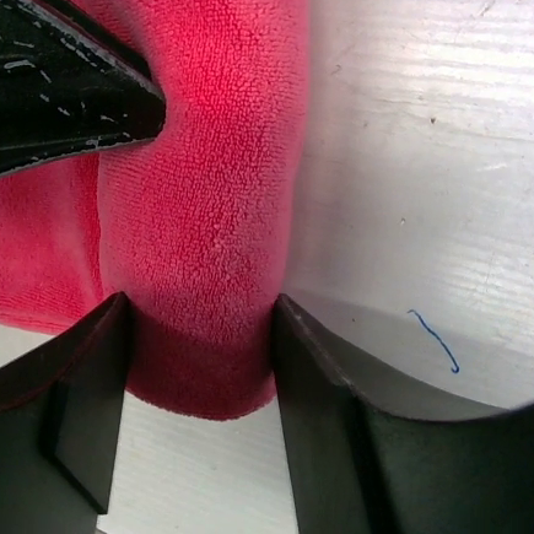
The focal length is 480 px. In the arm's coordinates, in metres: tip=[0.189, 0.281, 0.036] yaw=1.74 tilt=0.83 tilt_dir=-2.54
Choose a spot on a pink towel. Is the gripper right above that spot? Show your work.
Pink towel: at (174, 221)
Going straight down, the gripper lands at: (200, 305)
Error right in the image ≈ 0.002 m
Error up in the image ≈ 0.027 m
Image right, in the arm's axes = (cos(yaw), sin(yaw)) = (cos(1.74), sin(1.74)) = (-0.168, 0.986)
Image up, in the arm's axes = (-sin(yaw), cos(yaw)) = (-0.986, -0.168)
Move = error right × image right + error up × image up = 0.002 × (-0.168, 0.986) + 0.027 × (-0.986, -0.168) = (-0.027, -0.003) m
Goal = tip + move = (0.189, 0.281) + (-0.027, -0.003) = (0.162, 0.278) m
Distance to move = √((-0.027)² + (-0.003)²) = 0.027 m
Lined up (within 0.02 m)? 0.027 ≥ 0.02, so no
